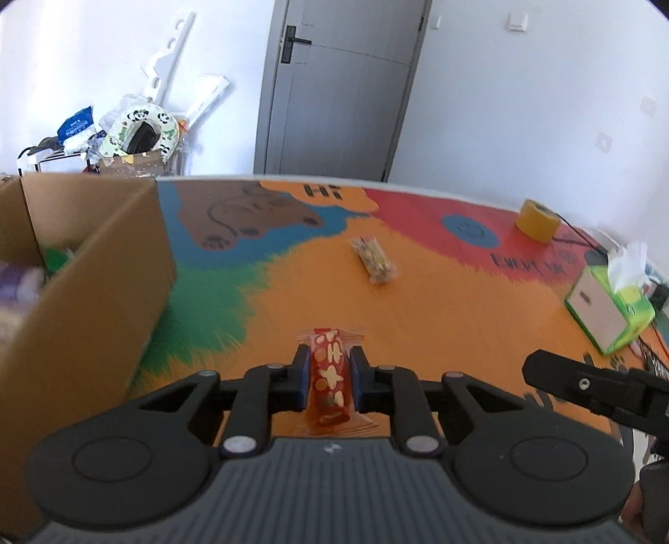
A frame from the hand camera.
Q: camera to pixel [134, 119] distance pls
Use cm. Write numbers in words.
A: One hundred eight centimetres
Q: Need depth of pixel [107, 109] from the camera. Use cm. Write numbers in words.
A: One hundred twenty-four centimetres
Q: What margin of depth does pixel [420, 135] have over pixel [476, 54] (cm)? Write numbers in words.
A: Fifty-four centimetres
Q: Find the distance between pixel [126, 68] and the camera. Use cm. Write numbers in words.
A: One hundred twelve centimetres
Q: Work out how far pixel [185, 39] is from the camera's viewpoint. Use cm. Write numbers in words.
A: One hundred fourteen centimetres
Q: How far away does pixel [549, 79] sit from the point where this was shot (cm)? Write numbers in words.
A: Sixty-eight centimetres
